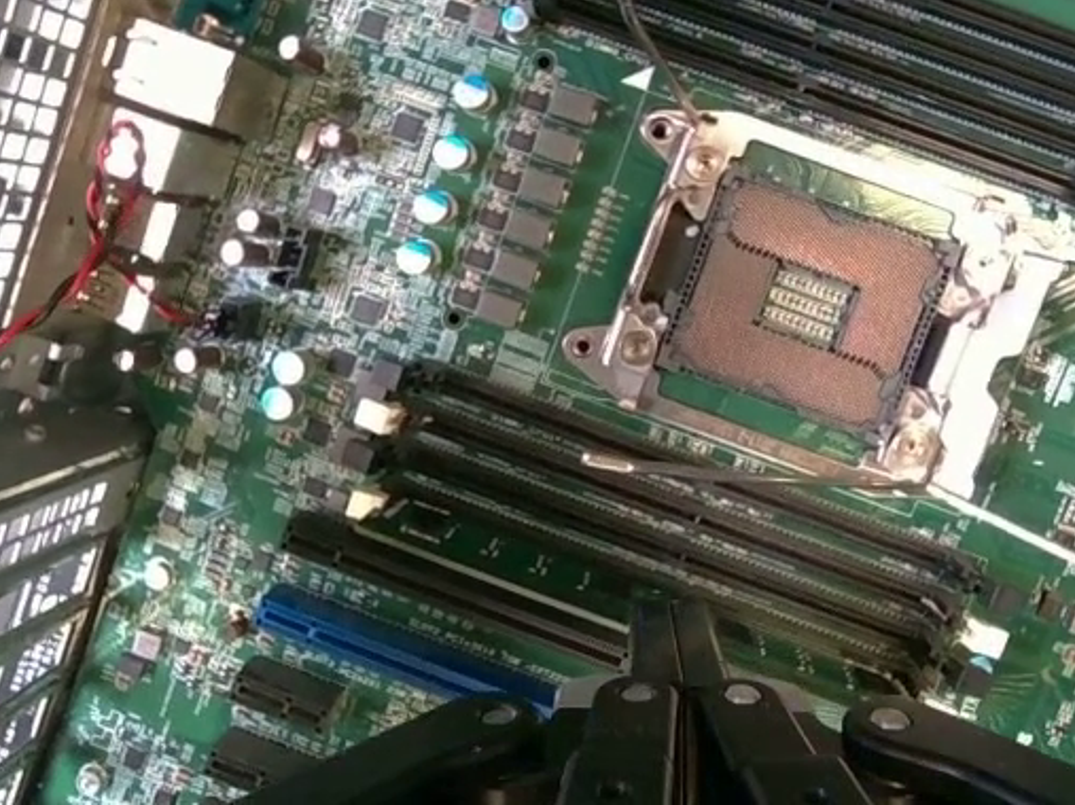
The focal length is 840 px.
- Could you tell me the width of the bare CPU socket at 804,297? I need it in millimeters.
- 87 mm
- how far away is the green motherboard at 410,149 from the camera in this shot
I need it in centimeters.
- 20.6 cm
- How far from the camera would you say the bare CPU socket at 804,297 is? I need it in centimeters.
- 20.4 cm
